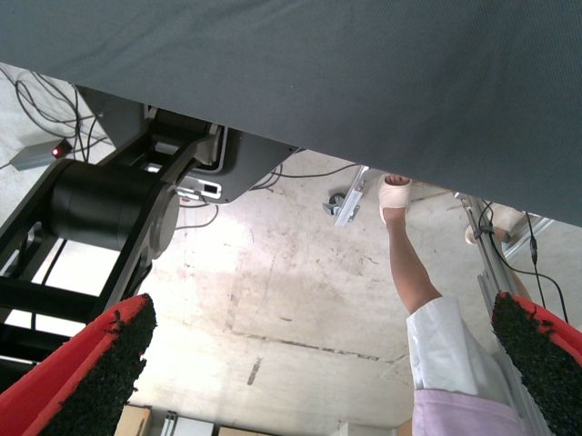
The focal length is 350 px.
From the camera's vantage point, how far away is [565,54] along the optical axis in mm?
177

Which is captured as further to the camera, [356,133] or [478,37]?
[356,133]

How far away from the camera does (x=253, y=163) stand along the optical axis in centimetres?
94.9

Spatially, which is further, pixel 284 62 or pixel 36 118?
pixel 36 118

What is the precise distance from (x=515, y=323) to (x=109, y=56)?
0.762ft

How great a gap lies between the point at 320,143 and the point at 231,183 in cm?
81.1

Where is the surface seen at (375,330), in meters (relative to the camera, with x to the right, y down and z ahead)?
(0.463, 0.598, 1.981)

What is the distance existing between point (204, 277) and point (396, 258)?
104.9 centimetres

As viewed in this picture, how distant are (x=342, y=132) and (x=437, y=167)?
0.227 ft

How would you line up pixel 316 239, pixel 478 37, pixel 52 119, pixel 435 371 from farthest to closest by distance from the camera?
pixel 316 239, pixel 52 119, pixel 435 371, pixel 478 37

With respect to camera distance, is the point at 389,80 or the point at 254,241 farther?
the point at 254,241

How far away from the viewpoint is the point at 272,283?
175.8 centimetres

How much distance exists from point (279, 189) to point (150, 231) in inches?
33.63

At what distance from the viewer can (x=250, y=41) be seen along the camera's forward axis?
0.617 feet

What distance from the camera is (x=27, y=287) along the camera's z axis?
398mm

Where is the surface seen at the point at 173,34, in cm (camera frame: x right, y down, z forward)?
(-6.5, -10.4, 18.9)

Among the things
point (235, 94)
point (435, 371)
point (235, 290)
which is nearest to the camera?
point (235, 94)

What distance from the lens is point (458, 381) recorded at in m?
0.799

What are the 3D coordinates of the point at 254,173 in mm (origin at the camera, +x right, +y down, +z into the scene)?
(-109, -141, 978)

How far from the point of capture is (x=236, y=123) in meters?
0.226

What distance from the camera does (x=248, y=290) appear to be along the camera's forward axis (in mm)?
1815

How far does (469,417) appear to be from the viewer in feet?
2.470

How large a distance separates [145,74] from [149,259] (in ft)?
1.113
